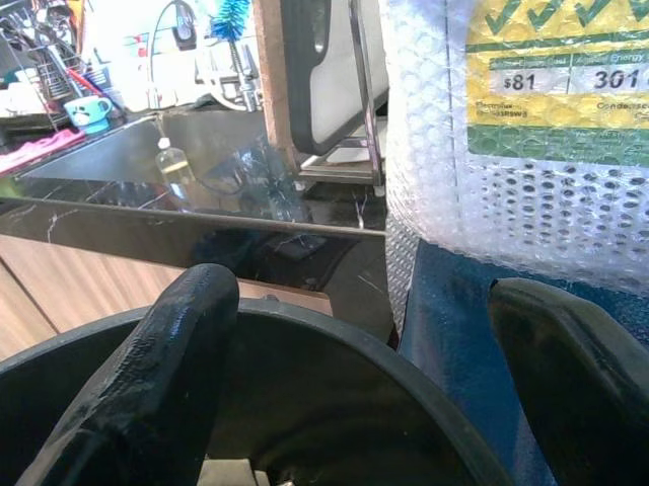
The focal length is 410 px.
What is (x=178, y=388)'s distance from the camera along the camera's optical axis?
0.065m

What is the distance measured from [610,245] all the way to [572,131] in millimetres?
57

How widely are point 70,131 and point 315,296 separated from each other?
93.1 centimetres

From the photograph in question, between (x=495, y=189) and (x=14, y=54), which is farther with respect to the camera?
(x=14, y=54)

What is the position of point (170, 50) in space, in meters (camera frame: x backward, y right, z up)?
(-0.977, -0.378, 0.463)

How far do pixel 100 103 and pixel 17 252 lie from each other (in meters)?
0.412

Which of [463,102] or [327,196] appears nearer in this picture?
[463,102]

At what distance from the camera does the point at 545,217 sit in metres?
0.176

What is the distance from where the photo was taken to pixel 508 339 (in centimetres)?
9.1

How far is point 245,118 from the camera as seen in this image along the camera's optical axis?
82.8cm

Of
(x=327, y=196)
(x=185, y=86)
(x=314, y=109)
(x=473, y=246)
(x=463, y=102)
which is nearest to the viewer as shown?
(x=463, y=102)

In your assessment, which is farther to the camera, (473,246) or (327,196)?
(327,196)

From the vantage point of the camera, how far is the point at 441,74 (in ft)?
0.517

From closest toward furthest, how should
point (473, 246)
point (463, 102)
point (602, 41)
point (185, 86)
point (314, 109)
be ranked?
point (602, 41) < point (463, 102) < point (473, 246) < point (314, 109) < point (185, 86)

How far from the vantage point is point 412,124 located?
0.595 ft

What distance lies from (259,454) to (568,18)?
0.914ft

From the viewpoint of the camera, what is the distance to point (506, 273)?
21.5 centimetres

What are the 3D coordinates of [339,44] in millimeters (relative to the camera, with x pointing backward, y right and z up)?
(-338, 9, 165)

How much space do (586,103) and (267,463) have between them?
269 mm

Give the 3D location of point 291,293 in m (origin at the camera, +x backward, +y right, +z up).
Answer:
(-0.478, -0.043, -0.059)

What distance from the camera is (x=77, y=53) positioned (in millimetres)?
1082

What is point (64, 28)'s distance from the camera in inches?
41.25

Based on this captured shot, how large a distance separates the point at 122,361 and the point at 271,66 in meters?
0.316
